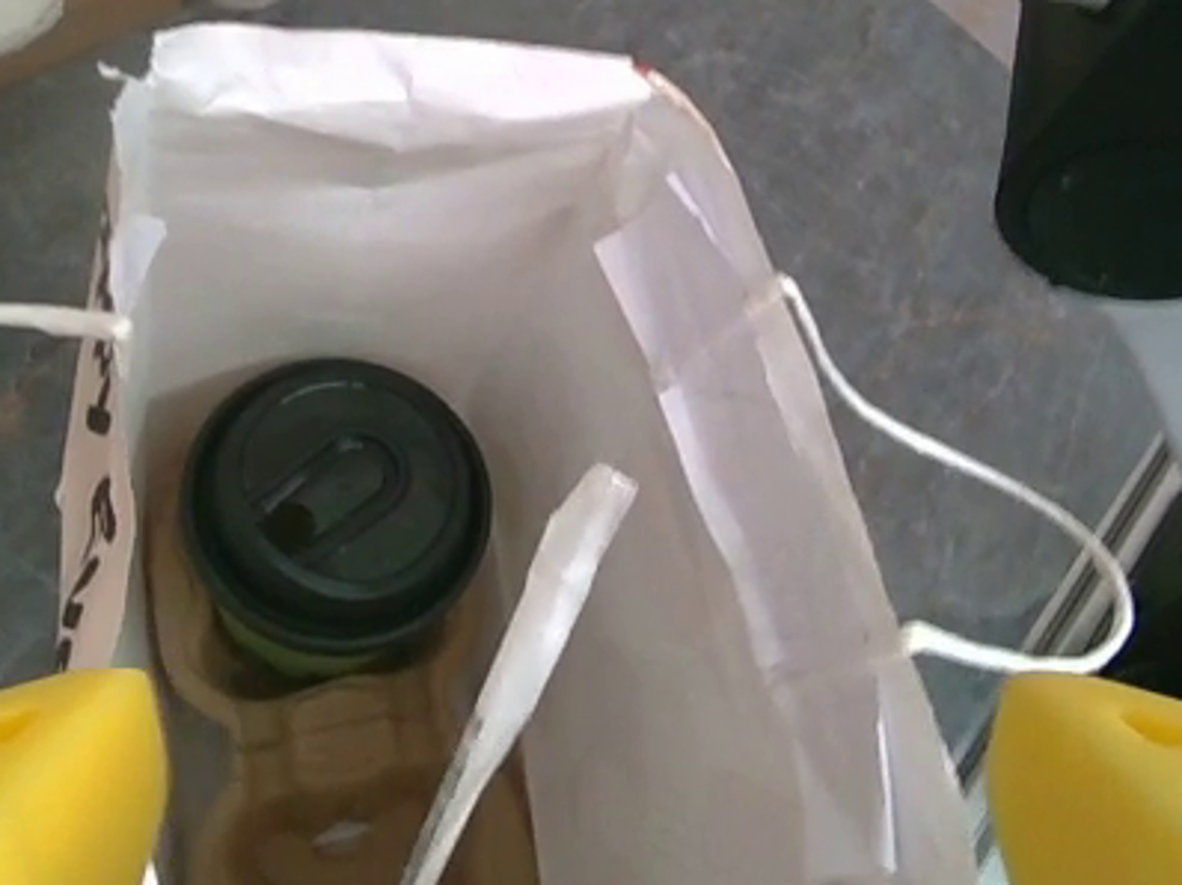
If this photo were flipped left to right, which half would the takeout coffee appear in, right or left?
=> right
With y pointing up, when moving the mouse from the cardboard carrier to the takeout coffee, is the vertical offset negative or positive?
=> positive
